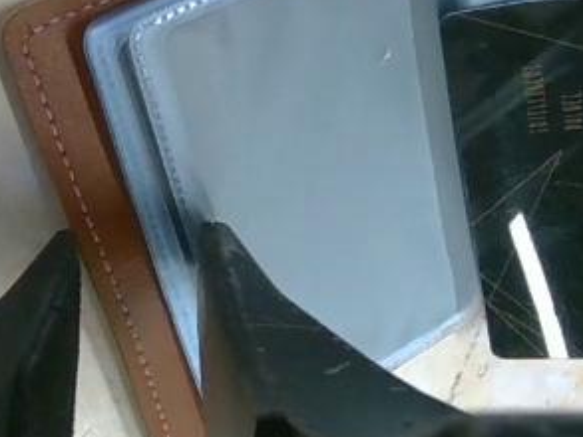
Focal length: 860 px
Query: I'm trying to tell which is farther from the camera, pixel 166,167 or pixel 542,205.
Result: pixel 542,205
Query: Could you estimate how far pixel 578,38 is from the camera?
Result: around 16.3 centimeters
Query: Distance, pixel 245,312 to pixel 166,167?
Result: around 4.5 centimeters
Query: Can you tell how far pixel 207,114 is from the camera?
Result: around 14.3 centimeters
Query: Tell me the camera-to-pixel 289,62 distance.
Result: around 14.8 centimeters
